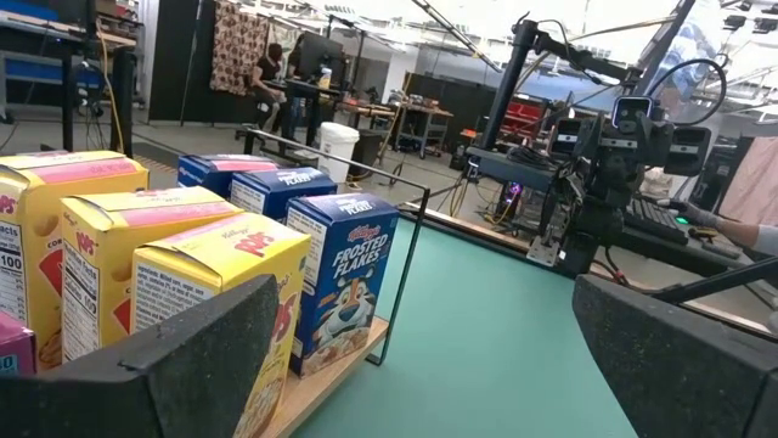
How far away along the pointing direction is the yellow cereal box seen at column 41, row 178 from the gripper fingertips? Roughly 8.9 centimeters.
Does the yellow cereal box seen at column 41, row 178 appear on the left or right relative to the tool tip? Going by the photo, left.
